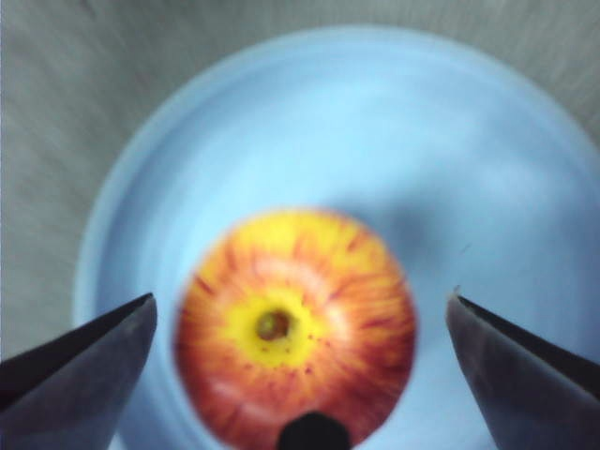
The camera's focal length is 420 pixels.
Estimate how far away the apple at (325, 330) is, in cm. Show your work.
True size ≈ 6.5 cm
Opposite edges: (176, 330), (415, 330)
Size in the image = 415 - 176 = 239 px
Depth = focal length · true size / size in the image = 420 · 6.5 / 239 = 11.4 cm
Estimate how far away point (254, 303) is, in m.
0.111
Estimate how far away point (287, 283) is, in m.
0.109
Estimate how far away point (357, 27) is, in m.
0.187
